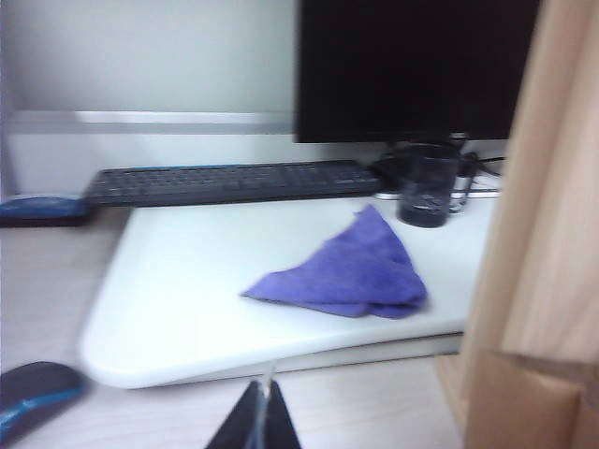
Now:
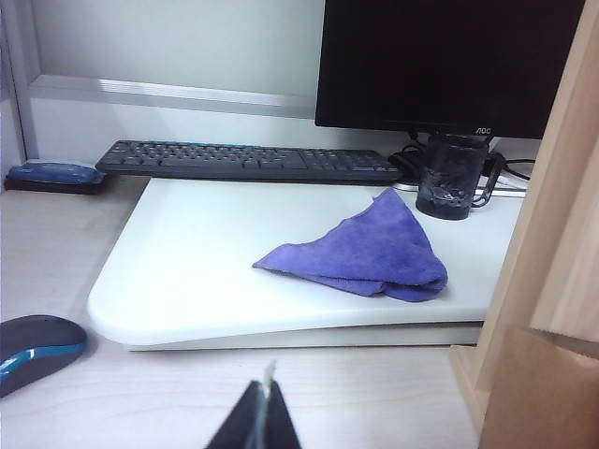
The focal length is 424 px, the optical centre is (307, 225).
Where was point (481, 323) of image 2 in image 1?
[461, 333]
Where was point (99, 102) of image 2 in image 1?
[80, 133]
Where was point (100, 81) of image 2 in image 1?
[80, 113]
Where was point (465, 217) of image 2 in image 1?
[443, 223]
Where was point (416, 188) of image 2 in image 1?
[396, 196]
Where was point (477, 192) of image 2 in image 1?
[454, 195]
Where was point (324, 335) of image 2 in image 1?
[313, 358]
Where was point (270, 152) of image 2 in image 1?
[251, 171]
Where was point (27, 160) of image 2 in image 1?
[11, 196]
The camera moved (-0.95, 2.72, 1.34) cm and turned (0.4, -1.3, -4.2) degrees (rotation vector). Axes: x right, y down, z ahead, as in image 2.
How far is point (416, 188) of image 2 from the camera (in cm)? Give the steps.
In image 1: (396, 196)
Lens distortion: small
Without the rotation = (396, 196) rotated by (-0.4, 1.3, 4.2) degrees = (408, 206)
Shift in y = 206 − 188 = 18 px
Pixels from centre = 206 − 225 = -19 px
Depth = (focal length × move down − pixels from centre × move ahead) / shift = (424 × 2.72 − (-19) × 1.34) / 18 = (1153.28 − (-25.46)) / 18 = 1178.74 / 18 = 65.5 cm
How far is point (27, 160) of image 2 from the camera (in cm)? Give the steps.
In image 1: (11, 196)
Lens distortion: small
Without the rotation = (11, 196) rotated by (-0.4, 1.3, 4.2) degrees = (28, 178)
Shift in y = 178 − 160 = 18 px
Pixels from centre = 178 − 225 = -47 px
Depth = (focal length × move down − pixels from centre × move ahead) / shift = (424 × 2.72 − (-47) × 1.34) / 18 = (1153.28 − (-62.98)) / 18 = 1216.26 / 18 = 67.6 cm
